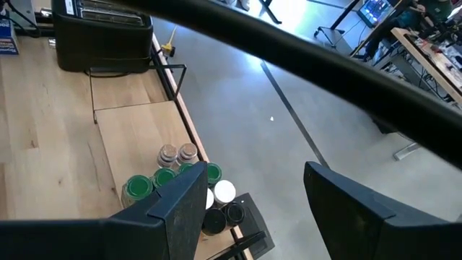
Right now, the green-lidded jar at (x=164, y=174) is 13.8 inches from the gripper tips.
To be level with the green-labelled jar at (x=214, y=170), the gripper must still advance 12.6 inches.
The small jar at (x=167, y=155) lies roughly 16.7 inches from the fingertips.
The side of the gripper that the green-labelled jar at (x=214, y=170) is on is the left.
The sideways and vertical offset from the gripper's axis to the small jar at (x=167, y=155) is 6.2 inches to the left and 6.7 inches down.
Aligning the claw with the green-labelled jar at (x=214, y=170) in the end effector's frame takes 2.2 inches to the left and 7.3 inches down.
